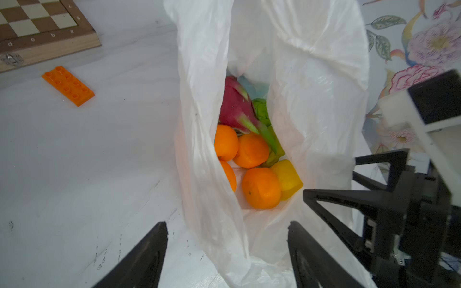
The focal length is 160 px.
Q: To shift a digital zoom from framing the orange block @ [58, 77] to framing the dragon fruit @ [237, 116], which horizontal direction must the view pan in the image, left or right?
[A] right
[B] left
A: [A] right
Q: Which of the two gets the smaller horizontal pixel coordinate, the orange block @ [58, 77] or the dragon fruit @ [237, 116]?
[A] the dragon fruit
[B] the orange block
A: [B] the orange block
